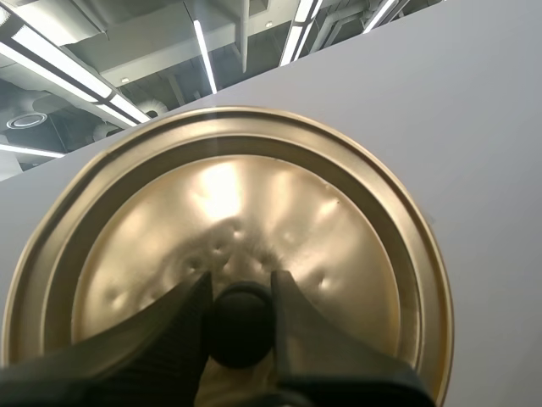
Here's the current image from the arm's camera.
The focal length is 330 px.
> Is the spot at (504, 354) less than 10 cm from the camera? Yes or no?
no
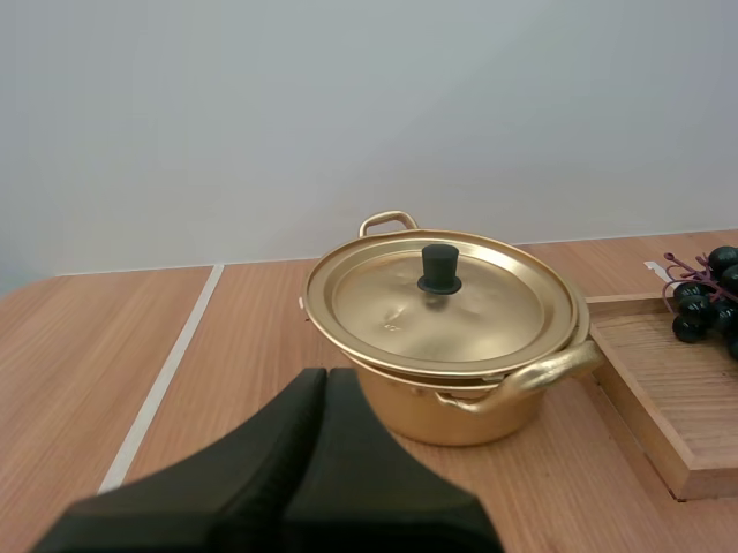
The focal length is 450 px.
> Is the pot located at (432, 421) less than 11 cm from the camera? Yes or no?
no
